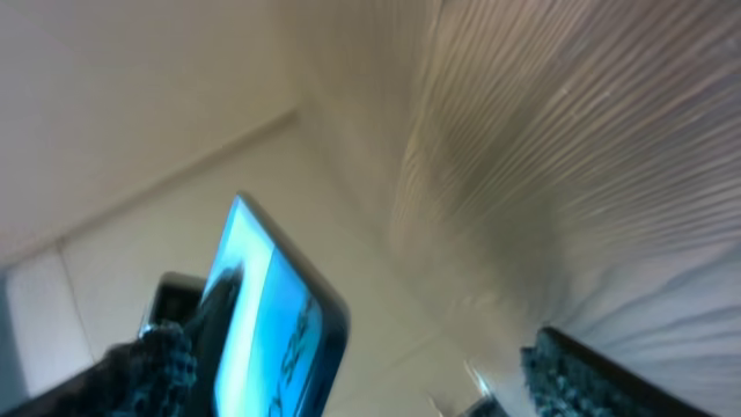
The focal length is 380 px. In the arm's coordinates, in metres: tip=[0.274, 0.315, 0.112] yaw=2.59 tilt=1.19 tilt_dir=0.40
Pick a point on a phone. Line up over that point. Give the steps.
Phone: at (284, 330)
Spot straight below the gripper: (702, 102)
Gap right in the image ≈ -0.017 m
Gap up in the image ≈ -0.033 m
Image right, in the arm's axes = (cos(yaw), sin(yaw)) = (cos(2.59), sin(2.59)) = (-0.852, 0.524)
Image up, in the arm's axes = (-sin(yaw), cos(yaw)) = (-0.524, -0.852)
Move = gap right × image right + gap up × image up = -0.017 × (-0.852, 0.524) + (-0.033) × (-0.524, -0.852) = (0.032, 0.019) m
New position = tip + move = (0.274, 0.315) + (0.032, 0.019) = (0.306, 0.334) m
Length of the move = √(0.032² + 0.019²) = 0.037 m
Already lined up (within 0.02 m)? 0.037 ≥ 0.02, so no
